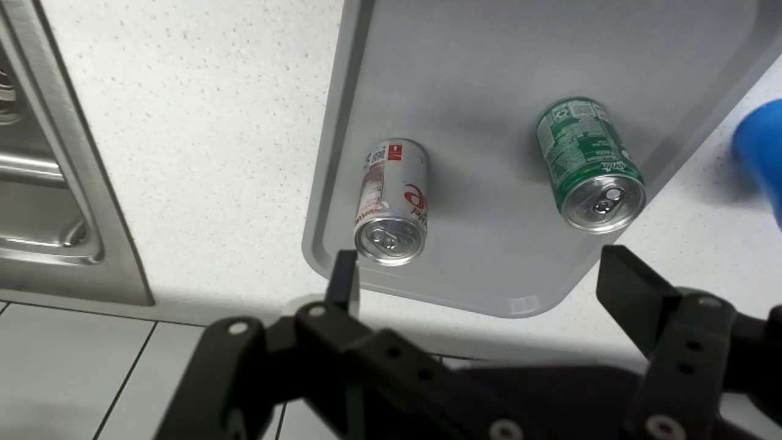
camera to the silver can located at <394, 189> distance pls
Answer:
33.7 cm.
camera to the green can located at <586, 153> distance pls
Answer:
30.4 cm.
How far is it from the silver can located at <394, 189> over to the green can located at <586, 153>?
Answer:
13.7 cm.
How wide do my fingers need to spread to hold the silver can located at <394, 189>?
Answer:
5.2 cm.
